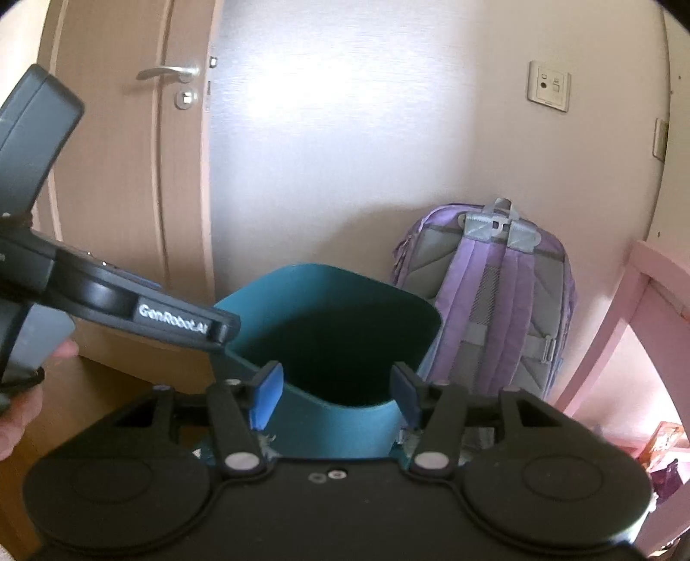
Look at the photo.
Depth estimate for the spot at <378, 64>, please. (in inches) Digits only. -> 19.6
Depth check: is the spot at <520, 350> in front of the spot at <241, 445> from the camera's point of view? Yes or no? -> No.
quick check: the spot at <361, 255> or the spot at <598, 171> closer to cam? -> spot at <598, 171>
Seen from the camera, which is farther off, the spot at <95, 241> or the spot at <605, 221>? -> spot at <95, 241>
The spot at <598, 171> to the spot at <241, 445>, how far (inches)? Digits only. -> 26.3
